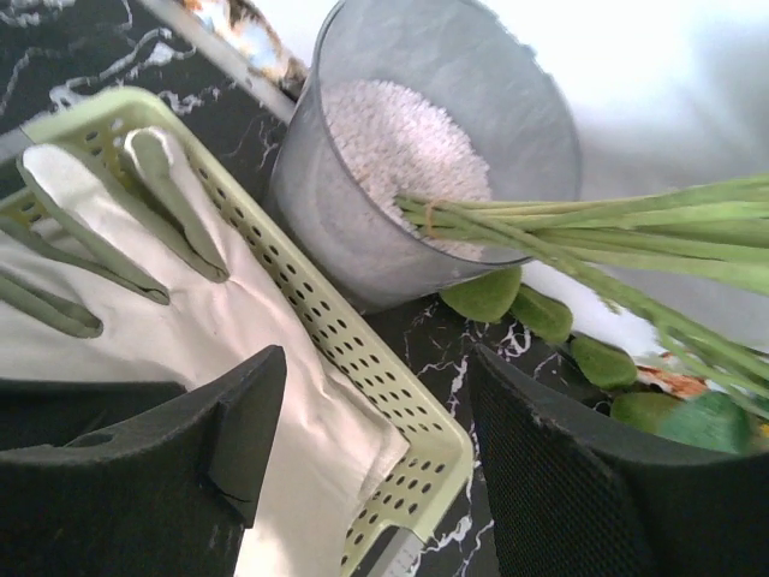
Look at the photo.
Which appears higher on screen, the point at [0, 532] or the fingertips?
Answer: In the 2D image, the fingertips appear higher than the point at [0, 532].
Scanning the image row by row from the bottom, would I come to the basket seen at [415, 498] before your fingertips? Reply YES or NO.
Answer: YES.
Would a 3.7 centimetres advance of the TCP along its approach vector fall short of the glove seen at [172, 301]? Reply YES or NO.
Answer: YES.
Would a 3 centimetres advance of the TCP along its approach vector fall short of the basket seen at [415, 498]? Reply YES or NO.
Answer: NO.
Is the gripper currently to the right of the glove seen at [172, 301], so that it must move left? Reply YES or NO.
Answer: YES.
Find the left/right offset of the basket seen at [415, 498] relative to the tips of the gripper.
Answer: Should be 2.1 centimetres to the right.
